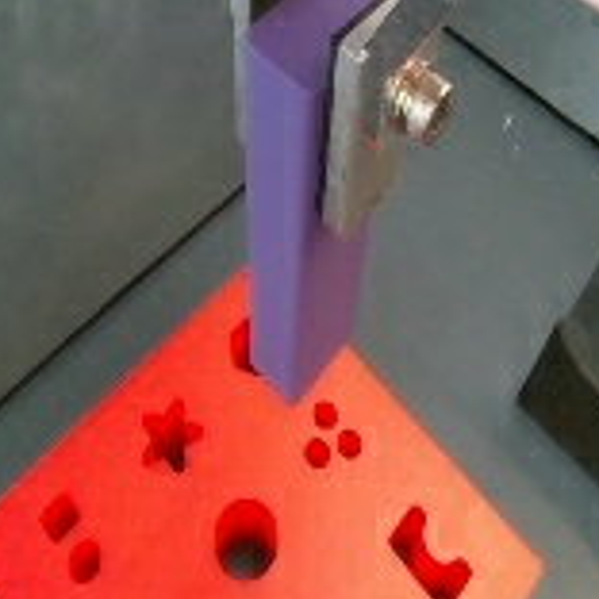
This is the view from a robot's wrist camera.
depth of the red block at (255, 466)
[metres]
0.354m
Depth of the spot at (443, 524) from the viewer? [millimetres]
346mm
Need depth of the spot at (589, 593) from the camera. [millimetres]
385mm
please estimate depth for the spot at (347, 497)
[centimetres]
35.0cm
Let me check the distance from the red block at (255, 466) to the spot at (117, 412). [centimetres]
8.8cm
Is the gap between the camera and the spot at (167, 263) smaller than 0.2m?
nope
